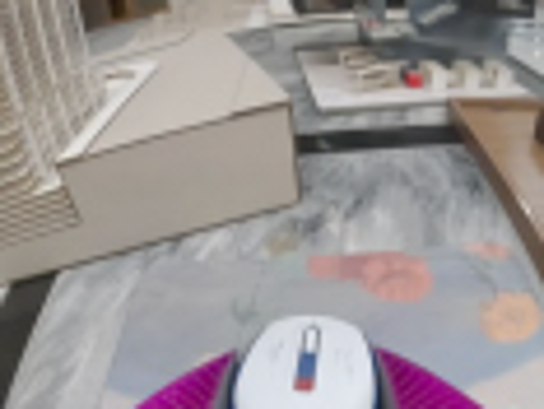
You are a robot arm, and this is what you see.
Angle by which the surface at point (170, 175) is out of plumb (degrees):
1°
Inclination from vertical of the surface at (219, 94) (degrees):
89°
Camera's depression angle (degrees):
36°
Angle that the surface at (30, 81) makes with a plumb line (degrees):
0°
